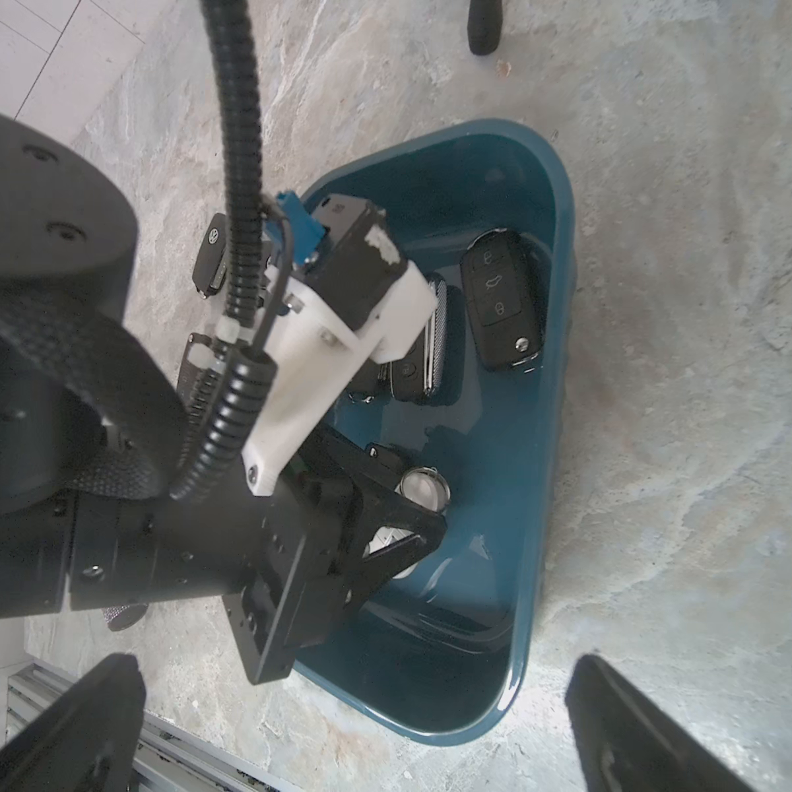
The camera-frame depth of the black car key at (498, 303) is 8.8 inches.
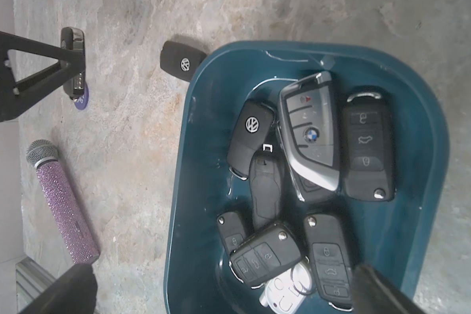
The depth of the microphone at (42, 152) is 19.7 inches.
